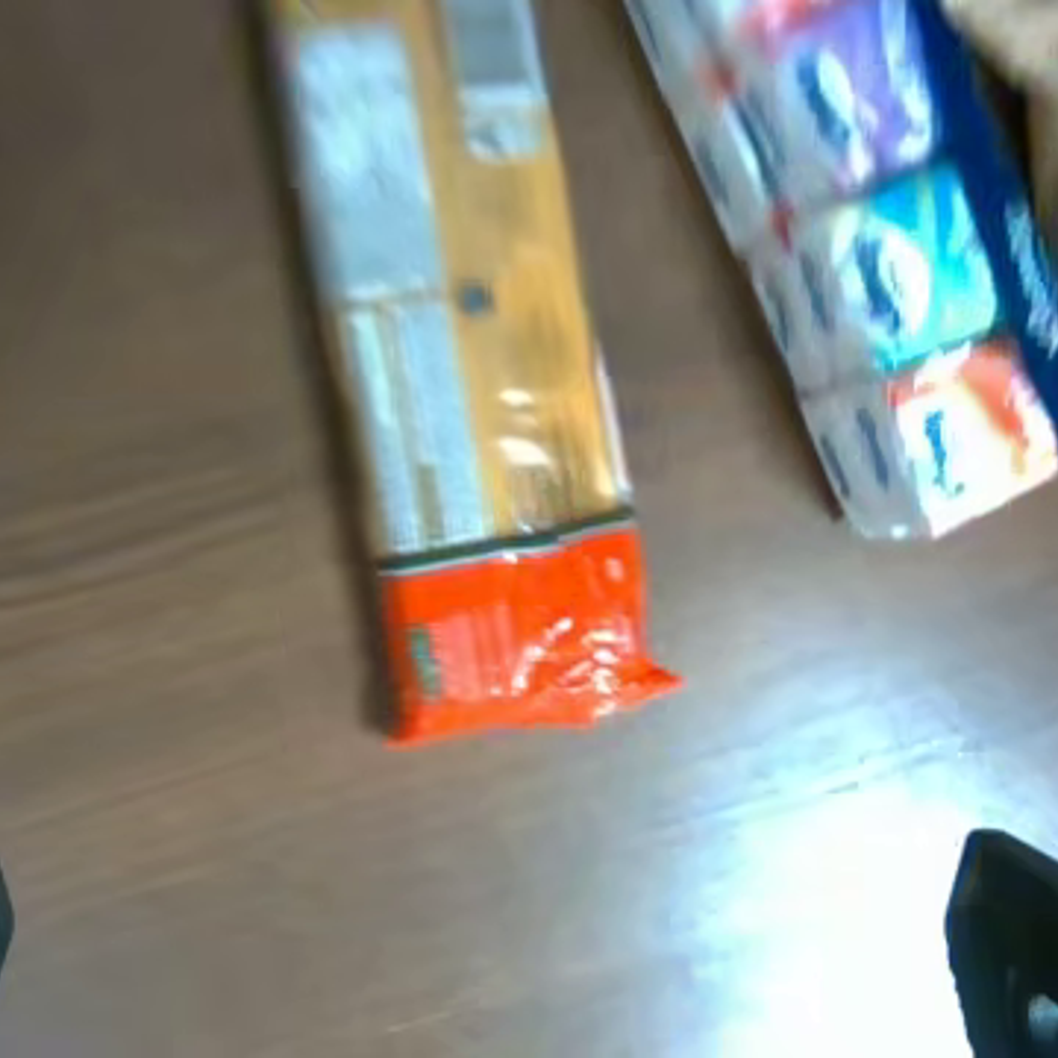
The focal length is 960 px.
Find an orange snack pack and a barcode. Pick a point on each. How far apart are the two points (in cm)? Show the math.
Orange snack pack: pixel (424, 151), depth ≈ 29.5 cm
Barcode: pixel (492, 86), depth ≈ 29.7 cm
Gap in the image plane ≈ 3.0 cm
Depth gap = 29.7 - 29.5 = 0.2 cm
Total distance = √(gap in the image plane² + depth gap²) = √(3.0² + 0.2²) = 3.0 cm
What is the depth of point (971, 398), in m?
0.287
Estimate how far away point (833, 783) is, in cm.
35.1
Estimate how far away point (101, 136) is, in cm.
31.3
